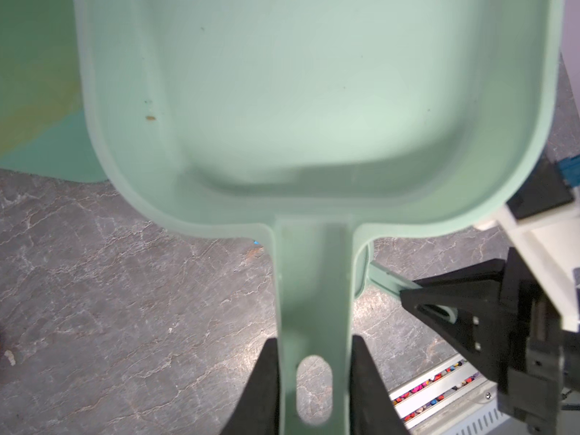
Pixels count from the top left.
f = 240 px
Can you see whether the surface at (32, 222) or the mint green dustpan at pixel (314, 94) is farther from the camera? The surface at (32, 222) is more distant.
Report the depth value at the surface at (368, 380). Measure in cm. 6.8 cm.
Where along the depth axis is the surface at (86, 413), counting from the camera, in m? The surface at (86, 413) sits about 0.305 m away.
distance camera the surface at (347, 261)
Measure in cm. I'd estimate 7.5 cm.
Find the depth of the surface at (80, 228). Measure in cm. Roughly 31.1 cm from the viewpoint.
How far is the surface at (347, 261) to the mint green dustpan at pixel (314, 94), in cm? Roughly 6.3 cm.
